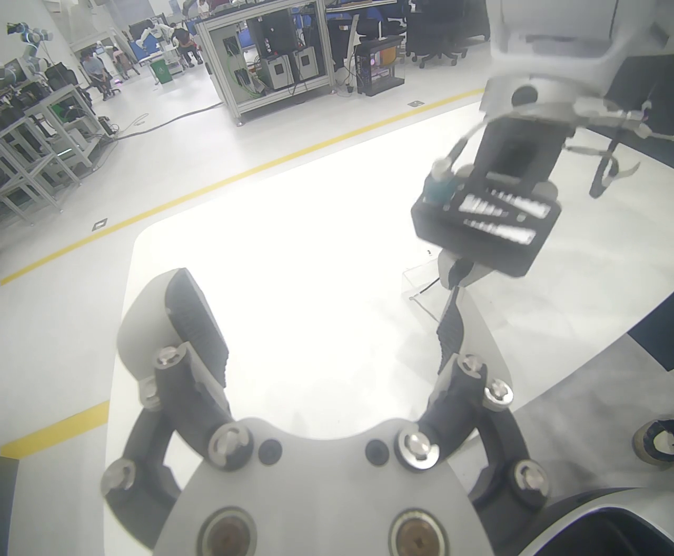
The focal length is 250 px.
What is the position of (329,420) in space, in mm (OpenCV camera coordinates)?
(2, 152, 264)

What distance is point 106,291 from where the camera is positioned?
4.945 feet

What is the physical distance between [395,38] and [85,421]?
3.94 meters

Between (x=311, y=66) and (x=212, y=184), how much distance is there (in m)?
1.87

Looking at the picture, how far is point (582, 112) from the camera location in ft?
0.46

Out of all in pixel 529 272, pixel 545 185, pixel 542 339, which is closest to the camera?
pixel 545 185

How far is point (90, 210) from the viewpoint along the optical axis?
87.36 inches

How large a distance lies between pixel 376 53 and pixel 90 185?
11.036 feet

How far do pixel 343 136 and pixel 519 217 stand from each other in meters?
2.40

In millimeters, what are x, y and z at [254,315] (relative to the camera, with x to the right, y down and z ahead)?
(-105, 54, 362)

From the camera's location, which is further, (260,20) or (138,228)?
(260,20)

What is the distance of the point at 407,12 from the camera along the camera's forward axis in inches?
113.49

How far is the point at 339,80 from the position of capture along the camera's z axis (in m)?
2.95

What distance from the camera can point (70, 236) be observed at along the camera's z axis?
200.1cm

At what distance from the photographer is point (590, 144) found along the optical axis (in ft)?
1.55

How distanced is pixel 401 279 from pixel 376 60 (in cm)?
315.3

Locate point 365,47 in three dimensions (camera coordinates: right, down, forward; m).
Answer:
(0.380, -2.330, 2.430)

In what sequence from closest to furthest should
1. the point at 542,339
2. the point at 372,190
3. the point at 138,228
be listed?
the point at 542,339 < the point at 372,190 < the point at 138,228

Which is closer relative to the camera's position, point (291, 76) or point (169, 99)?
point (291, 76)

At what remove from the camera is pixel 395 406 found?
10.23 inches

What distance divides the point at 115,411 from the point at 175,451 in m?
0.11

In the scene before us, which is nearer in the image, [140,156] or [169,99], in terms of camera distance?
[140,156]

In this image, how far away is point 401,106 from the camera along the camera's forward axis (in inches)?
93.72
